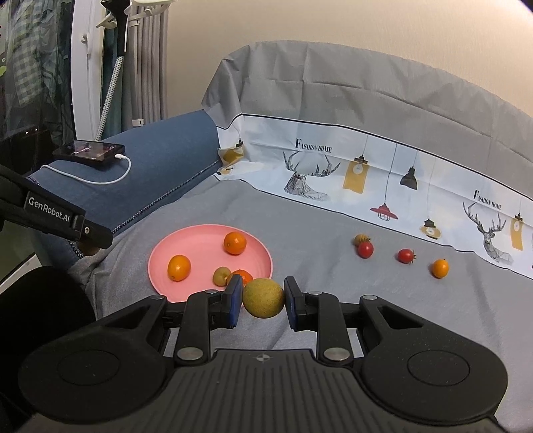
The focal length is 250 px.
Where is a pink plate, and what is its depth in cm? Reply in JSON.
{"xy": [199, 242], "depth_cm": 44.0}
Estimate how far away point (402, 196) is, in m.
0.628
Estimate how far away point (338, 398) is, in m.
0.041
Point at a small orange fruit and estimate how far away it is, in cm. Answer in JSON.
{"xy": [439, 269], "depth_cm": 40.1}
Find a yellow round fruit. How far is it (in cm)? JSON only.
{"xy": [263, 296], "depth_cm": 12.6}
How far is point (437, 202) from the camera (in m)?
0.602
